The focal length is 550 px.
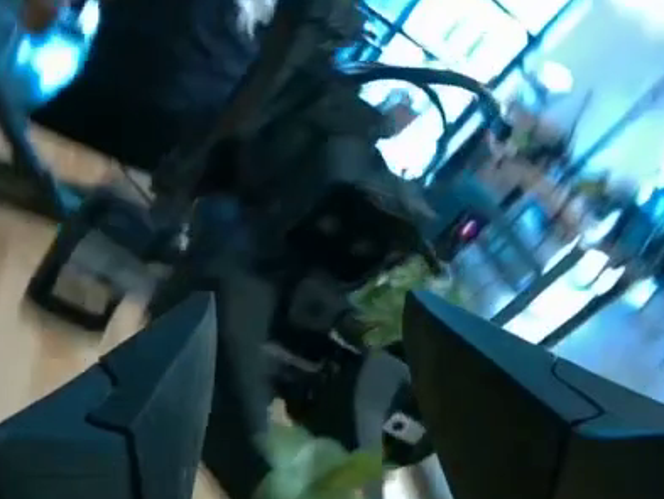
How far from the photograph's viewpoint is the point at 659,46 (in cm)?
410.5

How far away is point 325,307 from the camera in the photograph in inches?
8.83

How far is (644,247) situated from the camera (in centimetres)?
405.5

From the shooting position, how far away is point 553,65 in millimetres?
4321

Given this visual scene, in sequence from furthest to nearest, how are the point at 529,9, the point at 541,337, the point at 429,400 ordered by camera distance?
the point at 529,9, the point at 541,337, the point at 429,400

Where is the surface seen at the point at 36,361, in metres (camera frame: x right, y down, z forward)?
(-0.275, 0.104, 0.488)

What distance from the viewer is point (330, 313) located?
226 millimetres

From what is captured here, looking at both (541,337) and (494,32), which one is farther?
(494,32)

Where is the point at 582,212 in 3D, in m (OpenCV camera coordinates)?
(1.706, -0.261, 3.984)

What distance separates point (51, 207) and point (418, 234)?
53.9 cm

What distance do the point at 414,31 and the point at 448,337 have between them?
4.713 metres

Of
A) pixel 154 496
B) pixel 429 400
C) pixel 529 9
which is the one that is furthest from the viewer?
pixel 529 9

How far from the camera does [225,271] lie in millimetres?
179

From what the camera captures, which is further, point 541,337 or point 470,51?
point 470,51

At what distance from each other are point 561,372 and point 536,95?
4708 millimetres

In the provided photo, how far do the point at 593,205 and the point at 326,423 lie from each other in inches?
170.82

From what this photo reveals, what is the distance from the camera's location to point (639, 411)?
0.217 ft

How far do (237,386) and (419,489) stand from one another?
640 mm

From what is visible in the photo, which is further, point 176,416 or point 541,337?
point 541,337

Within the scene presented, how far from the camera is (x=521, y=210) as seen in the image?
4046 millimetres

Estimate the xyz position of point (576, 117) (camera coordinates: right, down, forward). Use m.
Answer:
(1.825, -0.996, 4.311)

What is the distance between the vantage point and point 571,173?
14.079ft

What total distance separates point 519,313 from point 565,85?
1810mm
